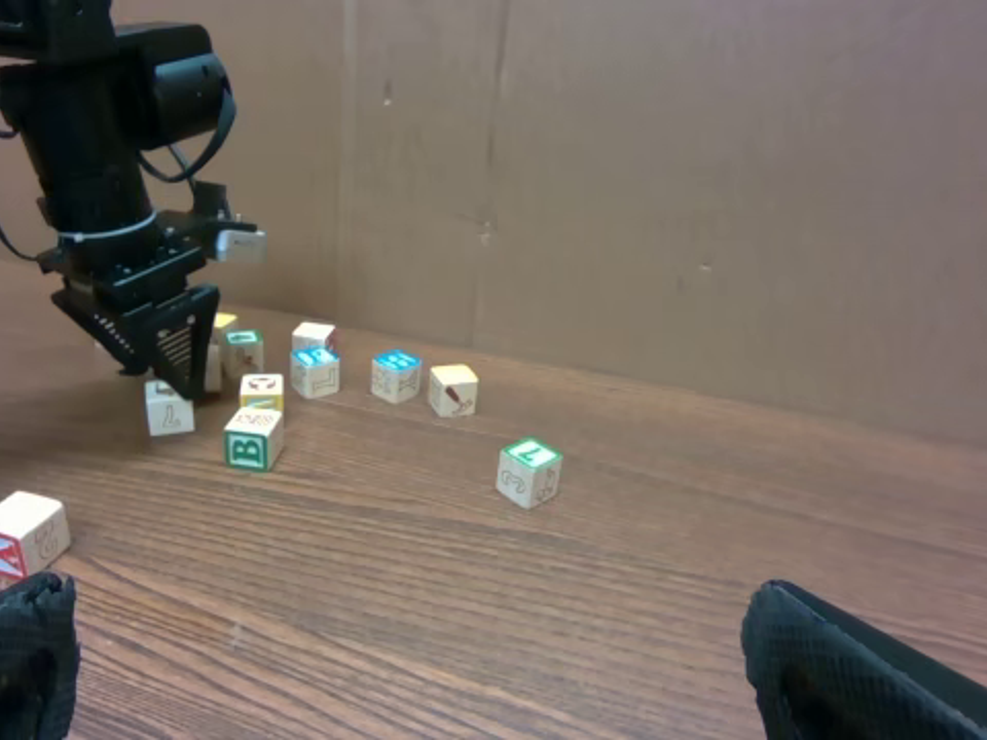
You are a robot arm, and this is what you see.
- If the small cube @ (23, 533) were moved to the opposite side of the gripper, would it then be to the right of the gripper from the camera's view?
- Yes.
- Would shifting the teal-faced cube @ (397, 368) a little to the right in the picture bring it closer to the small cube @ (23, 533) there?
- No.
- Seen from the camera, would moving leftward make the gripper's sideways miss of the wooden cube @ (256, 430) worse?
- No.
